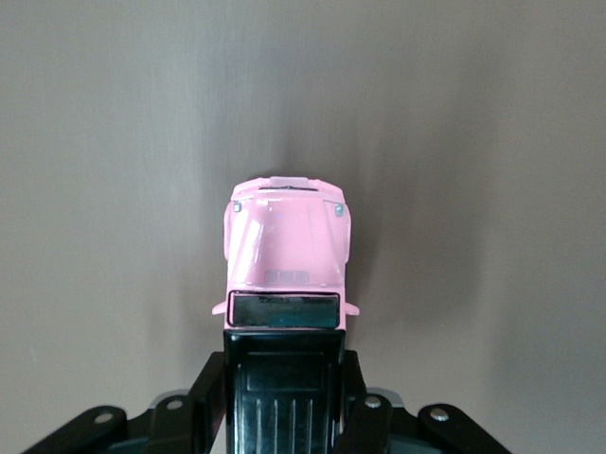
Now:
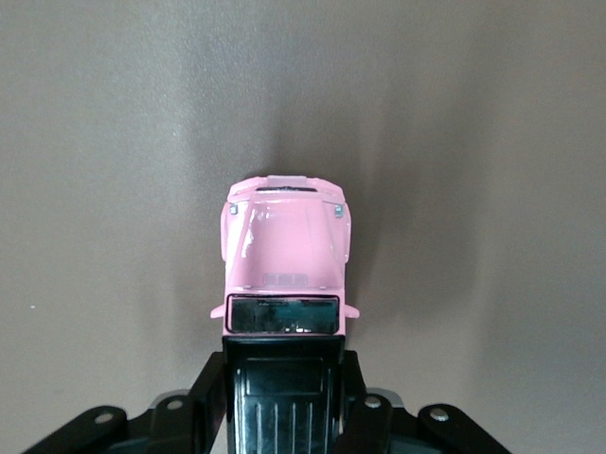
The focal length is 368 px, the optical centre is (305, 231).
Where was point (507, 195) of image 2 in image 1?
[486, 256]
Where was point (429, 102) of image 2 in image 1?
[408, 175]
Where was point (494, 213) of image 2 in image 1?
[475, 273]
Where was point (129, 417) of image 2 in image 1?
on the gripper
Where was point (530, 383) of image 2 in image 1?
[522, 436]
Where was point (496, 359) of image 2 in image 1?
[486, 413]
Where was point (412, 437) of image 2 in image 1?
on the gripper
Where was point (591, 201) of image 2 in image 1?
[567, 261]
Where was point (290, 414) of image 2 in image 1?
moved
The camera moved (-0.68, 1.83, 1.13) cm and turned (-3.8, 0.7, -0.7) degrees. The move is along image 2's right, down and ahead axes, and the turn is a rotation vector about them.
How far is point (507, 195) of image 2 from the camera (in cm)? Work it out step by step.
In image 1: (486, 256)
Lens distortion: small
Corrected for the turn = (486, 256) rotated by (3.8, -0.7, 0.7) degrees = (480, 234)
Shift in y = 234 - 195 = 39 px
Pixels from centre = 234 - 231 = 3 px
Depth = (focal length * move down - pixels from centre * move ahead) / shift = (368 * 1.83 - 3 * 1.13) / 39 = (673.44 - 3.39) / 39 = 670.05 / 39 = 17.2 cm
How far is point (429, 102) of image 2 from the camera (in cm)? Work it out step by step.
In image 1: (408, 175)
Lens distortion: small
Corrected for the turn = (408, 175) rotated by (3.8, -0.7, 0.7) degrees = (405, 151)
Shift in y = 151 - 102 = 49 px
Pixels from centre = 151 - 231 = -80 px
Depth = (focal length * move down - pixels from centre * move ahead) / shift = (368 * 1.83 - (-80) * 1.13) / 49 = (673.44 - (-90.4)) / 49 = 763.84 / 49 = 15.6 cm
